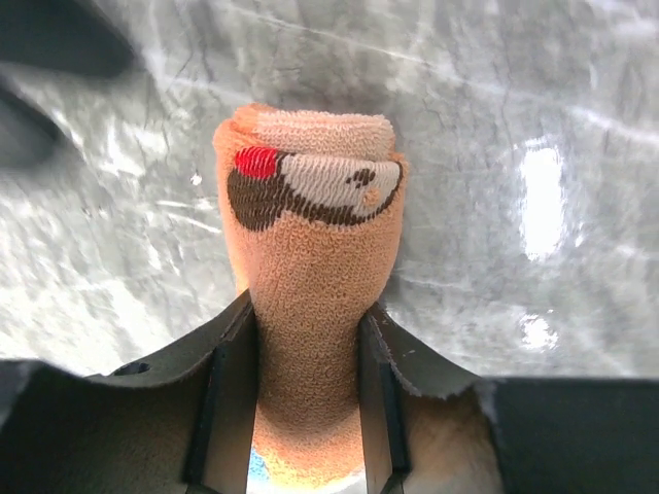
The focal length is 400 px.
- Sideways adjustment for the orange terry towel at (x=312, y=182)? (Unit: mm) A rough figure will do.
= 2 to the right
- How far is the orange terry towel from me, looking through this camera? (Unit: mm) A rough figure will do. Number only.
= 99
